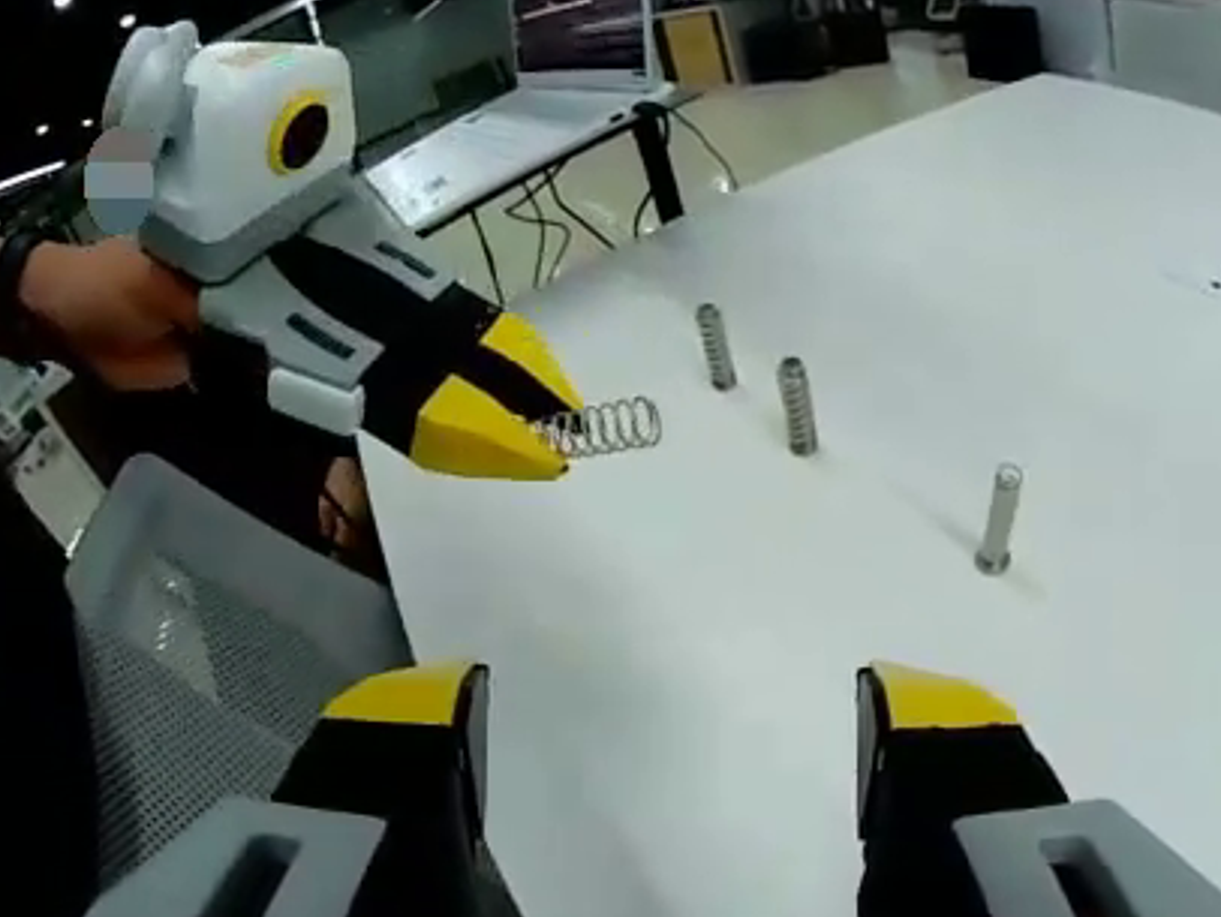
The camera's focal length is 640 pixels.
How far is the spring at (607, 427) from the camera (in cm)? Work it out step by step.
Physical size ≈ 3.8 cm
Edge pixels: (544, 438), (660, 419)
Size in pixels = √((660 − 544)² + (438 − 419)²) = 118 px
Distance from the camera = focal length × physical size ÷ size in pixels = 640 × 3.8 ÷ 118 = 20.6 cm
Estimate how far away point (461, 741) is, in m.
0.080
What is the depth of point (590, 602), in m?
0.302
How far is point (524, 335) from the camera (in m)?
0.219
